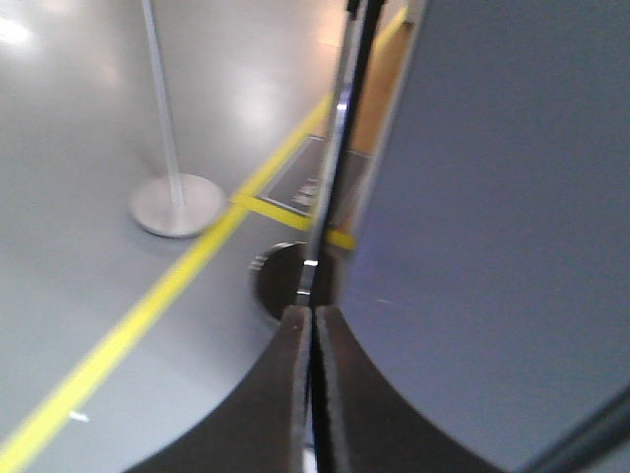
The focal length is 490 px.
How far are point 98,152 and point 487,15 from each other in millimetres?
1551

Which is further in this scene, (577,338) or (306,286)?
(306,286)

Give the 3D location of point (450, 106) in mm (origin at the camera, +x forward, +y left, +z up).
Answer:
(450, -128, 104)

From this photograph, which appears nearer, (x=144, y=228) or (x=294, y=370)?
(x=294, y=370)

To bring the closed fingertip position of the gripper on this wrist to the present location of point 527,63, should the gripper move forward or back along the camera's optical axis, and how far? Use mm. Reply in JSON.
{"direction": "forward", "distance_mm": 283}

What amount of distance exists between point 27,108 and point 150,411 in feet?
4.362

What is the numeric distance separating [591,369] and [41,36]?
2506 mm

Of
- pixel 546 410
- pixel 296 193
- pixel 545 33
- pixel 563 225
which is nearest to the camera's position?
pixel 545 33

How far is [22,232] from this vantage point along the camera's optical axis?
1383 millimetres

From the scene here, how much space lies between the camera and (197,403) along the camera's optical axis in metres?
1.077

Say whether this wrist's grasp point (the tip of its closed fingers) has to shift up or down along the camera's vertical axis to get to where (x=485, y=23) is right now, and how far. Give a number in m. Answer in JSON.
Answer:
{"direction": "up", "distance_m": 0.189}

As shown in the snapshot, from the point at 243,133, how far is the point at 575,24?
1.544 metres

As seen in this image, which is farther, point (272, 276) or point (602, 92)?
point (272, 276)

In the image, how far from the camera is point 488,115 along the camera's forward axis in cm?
44.1

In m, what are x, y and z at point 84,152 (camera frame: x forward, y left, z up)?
(1.672, 0.770, 0.228)

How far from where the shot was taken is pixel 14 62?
2.061m

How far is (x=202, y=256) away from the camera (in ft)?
4.520

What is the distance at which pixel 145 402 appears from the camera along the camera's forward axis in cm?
106.8

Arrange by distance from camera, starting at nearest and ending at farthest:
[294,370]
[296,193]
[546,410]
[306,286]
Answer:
[294,370]
[546,410]
[306,286]
[296,193]

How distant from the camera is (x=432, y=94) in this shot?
0.449 meters

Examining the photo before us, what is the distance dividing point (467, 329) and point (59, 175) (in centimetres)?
141.1

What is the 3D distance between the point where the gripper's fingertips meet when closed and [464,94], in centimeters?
37.4

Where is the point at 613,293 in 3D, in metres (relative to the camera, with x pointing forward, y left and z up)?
(0.502, -0.311, -0.076)

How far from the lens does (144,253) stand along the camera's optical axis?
137.0 cm

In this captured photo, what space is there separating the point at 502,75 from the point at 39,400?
1.098 metres

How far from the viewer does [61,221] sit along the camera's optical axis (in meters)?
1.431

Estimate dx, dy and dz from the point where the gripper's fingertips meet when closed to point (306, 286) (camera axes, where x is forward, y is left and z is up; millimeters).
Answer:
(1110, 11, -139)
